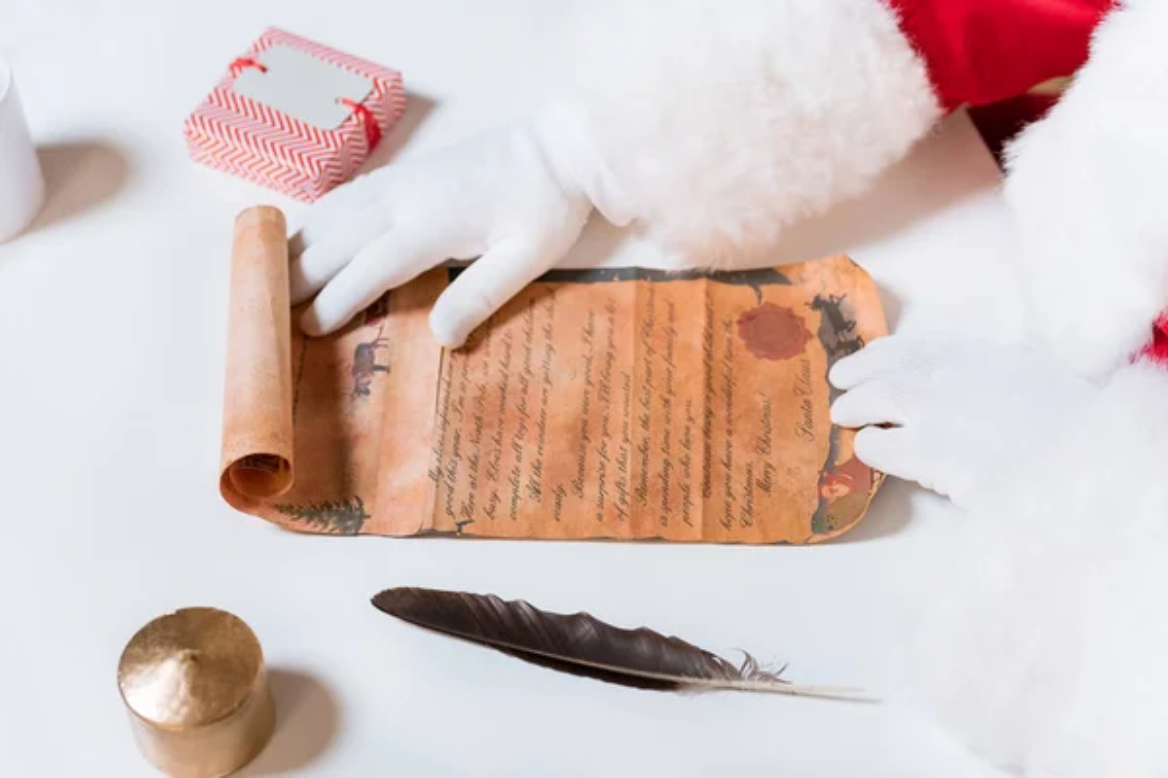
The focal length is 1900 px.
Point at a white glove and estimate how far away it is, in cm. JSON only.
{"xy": [438, 228], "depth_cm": 116.9}
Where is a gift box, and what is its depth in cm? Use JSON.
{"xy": [294, 115], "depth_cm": 123.1}
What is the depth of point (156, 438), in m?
1.112
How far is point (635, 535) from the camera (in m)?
1.064
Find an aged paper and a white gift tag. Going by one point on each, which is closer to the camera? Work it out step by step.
Aged paper: pixel (584, 415), depth ≈ 111.2 cm
White gift tag: pixel (302, 86), depth ≈ 125.0 cm
Compare the depths: 111.2 < 125.0
Answer: aged paper
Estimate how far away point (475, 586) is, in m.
1.051
